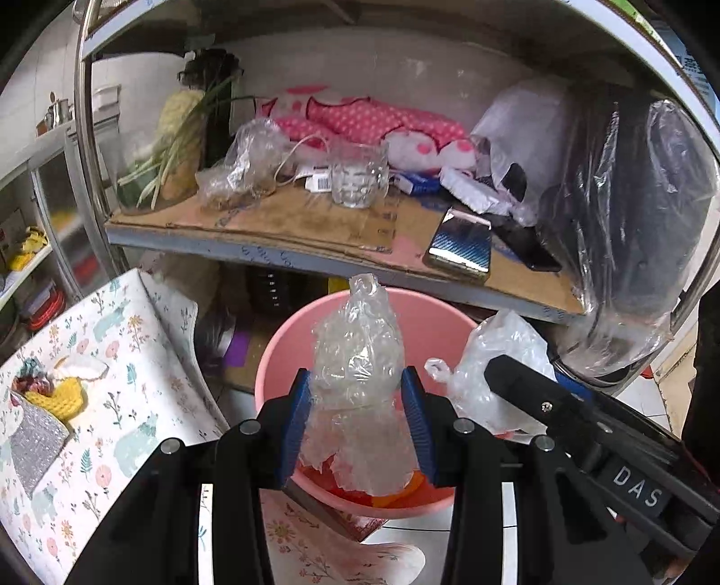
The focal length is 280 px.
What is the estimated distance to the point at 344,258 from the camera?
0.305 meters

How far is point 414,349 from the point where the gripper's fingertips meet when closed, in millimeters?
194

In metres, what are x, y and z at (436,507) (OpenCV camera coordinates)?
(0.051, 0.131, 0.139)

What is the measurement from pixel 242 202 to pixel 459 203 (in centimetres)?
34.5

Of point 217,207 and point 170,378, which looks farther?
point 217,207

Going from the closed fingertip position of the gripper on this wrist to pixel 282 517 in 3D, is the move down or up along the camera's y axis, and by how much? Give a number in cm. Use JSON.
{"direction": "down", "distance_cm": 11.1}

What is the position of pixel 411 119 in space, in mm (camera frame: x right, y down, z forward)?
(103, -357, 436)

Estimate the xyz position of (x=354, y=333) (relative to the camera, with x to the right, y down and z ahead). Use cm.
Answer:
(-0.1, 1.2, 11.9)

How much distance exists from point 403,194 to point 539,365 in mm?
388

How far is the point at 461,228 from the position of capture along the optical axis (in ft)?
1.122

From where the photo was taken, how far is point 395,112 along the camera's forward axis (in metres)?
0.435

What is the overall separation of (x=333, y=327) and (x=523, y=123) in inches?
19.39

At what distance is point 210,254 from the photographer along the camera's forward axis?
351 mm

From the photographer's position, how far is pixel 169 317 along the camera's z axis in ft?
1.088

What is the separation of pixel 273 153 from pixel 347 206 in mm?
128

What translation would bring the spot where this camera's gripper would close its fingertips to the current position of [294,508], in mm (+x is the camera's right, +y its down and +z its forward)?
(-58, 151, 70)

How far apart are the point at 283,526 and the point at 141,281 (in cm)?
32.3

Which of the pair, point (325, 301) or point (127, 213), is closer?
point (325, 301)

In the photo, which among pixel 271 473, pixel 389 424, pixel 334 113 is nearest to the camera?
pixel 271 473

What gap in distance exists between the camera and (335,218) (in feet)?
1.117

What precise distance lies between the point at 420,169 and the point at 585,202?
0.294 m

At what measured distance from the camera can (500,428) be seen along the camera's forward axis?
113 millimetres

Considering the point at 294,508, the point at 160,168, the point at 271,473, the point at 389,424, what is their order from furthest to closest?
the point at 160,168 → the point at 294,508 → the point at 389,424 → the point at 271,473

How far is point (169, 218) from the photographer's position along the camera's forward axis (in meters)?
0.338

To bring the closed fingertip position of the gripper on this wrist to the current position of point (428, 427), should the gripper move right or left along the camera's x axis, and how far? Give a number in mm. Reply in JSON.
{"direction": "right", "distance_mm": 22}

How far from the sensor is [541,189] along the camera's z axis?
379 millimetres

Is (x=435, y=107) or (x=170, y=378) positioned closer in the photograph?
(x=170, y=378)
